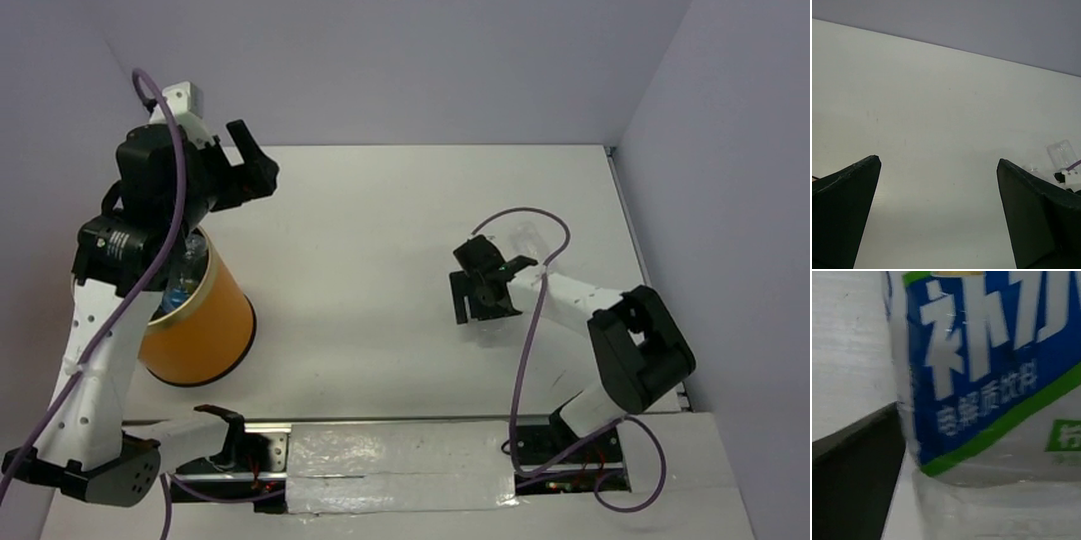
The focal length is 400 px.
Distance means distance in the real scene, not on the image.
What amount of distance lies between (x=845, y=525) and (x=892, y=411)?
0.043m

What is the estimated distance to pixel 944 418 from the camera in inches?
3.68

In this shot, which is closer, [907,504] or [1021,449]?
[1021,449]

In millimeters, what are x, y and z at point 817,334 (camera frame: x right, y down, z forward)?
(-44, -25, 148)

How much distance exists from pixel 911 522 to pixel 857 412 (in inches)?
2.46

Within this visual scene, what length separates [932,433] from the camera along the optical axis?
0.097 metres

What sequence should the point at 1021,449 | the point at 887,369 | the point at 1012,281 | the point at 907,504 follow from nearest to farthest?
1. the point at 1012,281
2. the point at 1021,449
3. the point at 887,369
4. the point at 907,504

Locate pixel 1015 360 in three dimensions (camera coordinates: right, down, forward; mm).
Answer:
(14, -9, 80)

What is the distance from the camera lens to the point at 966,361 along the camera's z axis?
83mm

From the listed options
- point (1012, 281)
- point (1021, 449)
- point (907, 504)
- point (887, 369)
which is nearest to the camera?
point (1012, 281)

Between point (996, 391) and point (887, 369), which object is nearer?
point (996, 391)

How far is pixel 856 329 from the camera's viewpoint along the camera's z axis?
0.478ft

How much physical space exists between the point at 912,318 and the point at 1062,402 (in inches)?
1.43

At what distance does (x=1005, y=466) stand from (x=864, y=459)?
0.043 metres

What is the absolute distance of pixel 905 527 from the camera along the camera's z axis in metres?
0.199

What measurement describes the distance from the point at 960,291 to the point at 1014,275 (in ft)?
0.035

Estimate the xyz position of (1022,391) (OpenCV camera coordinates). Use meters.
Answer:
(0.016, -0.003, 0.084)

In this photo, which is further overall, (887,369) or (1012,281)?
(887,369)

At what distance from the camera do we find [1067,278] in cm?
7.0

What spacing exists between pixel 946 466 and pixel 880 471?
38 millimetres

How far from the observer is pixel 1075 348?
0.078 m

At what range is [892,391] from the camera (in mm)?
158

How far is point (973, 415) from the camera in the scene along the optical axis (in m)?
0.090
